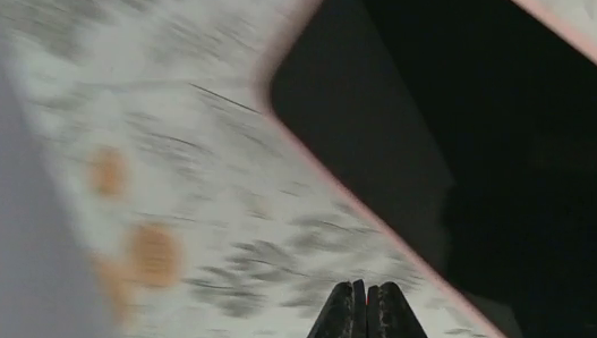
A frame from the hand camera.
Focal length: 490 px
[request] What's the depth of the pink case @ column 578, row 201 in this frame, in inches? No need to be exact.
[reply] Approx. 5 in.
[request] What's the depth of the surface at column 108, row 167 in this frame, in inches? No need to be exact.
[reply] Approx. 8 in.
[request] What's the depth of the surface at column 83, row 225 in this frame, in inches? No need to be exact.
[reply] Approx. 9 in.
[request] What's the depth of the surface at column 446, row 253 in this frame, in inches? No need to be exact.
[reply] Approx. 6 in.
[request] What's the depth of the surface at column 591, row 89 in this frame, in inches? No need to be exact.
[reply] Approx. 5 in.
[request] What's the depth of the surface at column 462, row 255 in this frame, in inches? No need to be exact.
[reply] Approx. 6 in.
